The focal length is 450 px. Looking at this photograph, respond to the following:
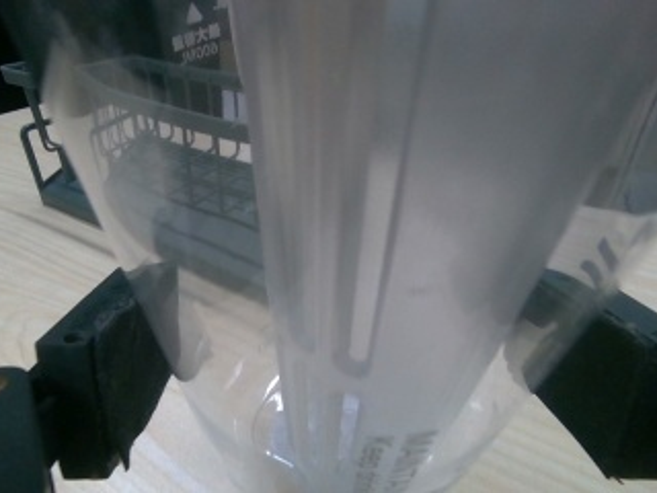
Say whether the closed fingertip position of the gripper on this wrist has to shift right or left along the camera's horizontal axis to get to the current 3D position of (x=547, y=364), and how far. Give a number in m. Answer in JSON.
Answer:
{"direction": "right", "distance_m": 0.038}

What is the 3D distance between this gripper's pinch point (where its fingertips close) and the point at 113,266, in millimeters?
221

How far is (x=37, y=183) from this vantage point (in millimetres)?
335

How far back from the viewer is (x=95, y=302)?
73 millimetres

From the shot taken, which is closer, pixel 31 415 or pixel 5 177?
pixel 31 415

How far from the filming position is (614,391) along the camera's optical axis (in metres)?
0.072

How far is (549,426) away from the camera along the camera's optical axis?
0.201 metres

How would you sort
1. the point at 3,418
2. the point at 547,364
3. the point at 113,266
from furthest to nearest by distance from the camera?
1. the point at 113,266
2. the point at 547,364
3. the point at 3,418

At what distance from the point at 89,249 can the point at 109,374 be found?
0.264 m

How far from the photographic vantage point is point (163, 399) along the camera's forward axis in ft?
0.657

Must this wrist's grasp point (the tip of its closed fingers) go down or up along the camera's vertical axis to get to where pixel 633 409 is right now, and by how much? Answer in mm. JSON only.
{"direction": "down", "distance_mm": 18}

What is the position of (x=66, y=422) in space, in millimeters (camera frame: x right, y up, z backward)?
(-39, -26, -64)

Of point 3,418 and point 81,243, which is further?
point 81,243

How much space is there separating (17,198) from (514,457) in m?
0.391

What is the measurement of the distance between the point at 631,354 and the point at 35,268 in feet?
1.023

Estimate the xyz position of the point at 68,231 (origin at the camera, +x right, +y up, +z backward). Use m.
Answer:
(-0.189, 0.011, -0.314)

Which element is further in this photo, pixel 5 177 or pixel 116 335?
pixel 5 177

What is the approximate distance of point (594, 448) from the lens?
0.249 feet

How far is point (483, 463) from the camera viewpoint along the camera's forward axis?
18.5 cm

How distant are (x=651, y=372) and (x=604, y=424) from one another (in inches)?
0.49

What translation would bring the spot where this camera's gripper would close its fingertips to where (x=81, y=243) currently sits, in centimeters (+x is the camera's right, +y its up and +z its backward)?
(-17.5, 0.9, -18.8)

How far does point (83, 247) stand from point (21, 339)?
0.290 ft

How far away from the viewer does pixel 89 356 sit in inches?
2.44

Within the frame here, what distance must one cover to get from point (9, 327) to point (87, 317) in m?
0.215

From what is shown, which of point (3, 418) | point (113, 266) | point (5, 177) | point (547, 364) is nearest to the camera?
point (3, 418)

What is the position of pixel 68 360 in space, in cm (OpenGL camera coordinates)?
(-3.7, -1.6, -6.2)

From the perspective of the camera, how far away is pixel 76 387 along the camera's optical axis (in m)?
0.063
